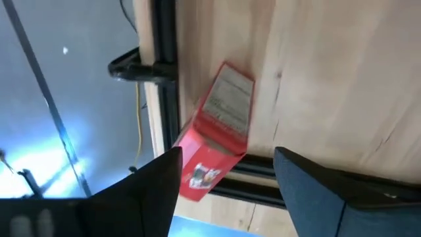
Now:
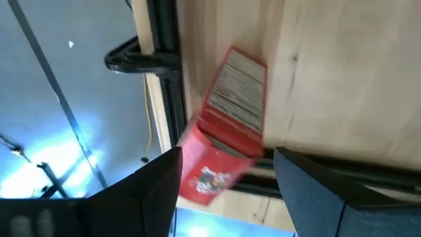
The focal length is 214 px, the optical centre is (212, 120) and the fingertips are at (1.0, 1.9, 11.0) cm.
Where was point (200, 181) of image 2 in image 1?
[194, 177]
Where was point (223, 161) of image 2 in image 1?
[214, 158]
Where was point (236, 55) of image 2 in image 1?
[228, 70]
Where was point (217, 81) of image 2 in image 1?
[211, 92]
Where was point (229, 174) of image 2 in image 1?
[219, 171]
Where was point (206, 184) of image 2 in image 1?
[199, 179]
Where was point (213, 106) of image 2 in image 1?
[207, 111]
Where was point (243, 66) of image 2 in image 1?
[233, 79]
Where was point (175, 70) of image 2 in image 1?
[173, 80]
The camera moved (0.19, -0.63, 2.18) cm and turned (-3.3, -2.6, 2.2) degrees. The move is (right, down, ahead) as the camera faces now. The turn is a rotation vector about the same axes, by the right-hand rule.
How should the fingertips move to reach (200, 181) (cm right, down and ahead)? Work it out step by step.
Same point in image 1: (194, 177)
Lens distortion: small
Without the rotation = (194, 177) rotated by (3.3, 2.6, -2.2) degrees = (206, 164)
Parallax in y = 164 - 181 = -17 px
Pixels from centre = 164 - 120 = 44 px
Depth = (focal length × move down - pixels from centre × move ahead) / parallax = (214 × (-0.63) - 44 × 2.18) / (-17) = (-134.82 - 95.92) / (-17) = -230.74 / (-17) = 13.6 cm
Right of the camera = (x - centre x) × depth / focal length = (200 - 212) × 13.6 / 214 = -0.8 cm
Down from the camera = (y - centre y) × depth / focal length = (181 - 120) × 13.6 / 214 = 3.9 cm
Offset = (right, down, depth) - fingertips = (-0.8, 3.9, 13.6) - (1.0, 1.9, 11.0) = (-1.8, 2.0, 2.6) cm
Would the fingertips close on that exact spot? no
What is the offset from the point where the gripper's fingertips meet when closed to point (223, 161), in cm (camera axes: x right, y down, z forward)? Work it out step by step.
Same point in image 1: (214, 158)
Lens distortion: small
Without the rotation = (214, 158) rotated by (3.3, 2.6, -2.2) degrees = (225, 145)
Parallax in y = 145 - 161 = -16 px
Pixels from centre = 145 - 120 = 25 px
Depth = (focal length × move down - pixels from centre × move ahead) / parallax = (214 × (-0.63) - 25 × 2.18) / (-16) = (-134.82 - 54.5) / (-16) = -189.32 / (-16) = 11.8 cm
Right of the camera = (x - centre x) × depth / focal length = (223 - 212) × 11.8 / 214 = 0.6 cm
Down from the camera = (y - centre y) × depth / focal length = (161 - 120) × 11.8 / 214 = 2.3 cm
Offset = (right, down, depth) - fingertips = (0.6, 2.3, 11.8) - (1.0, 1.9, 11.0) = (-0.4, 0.4, 0.8) cm
Would the fingertips close on that exact spot? maybe
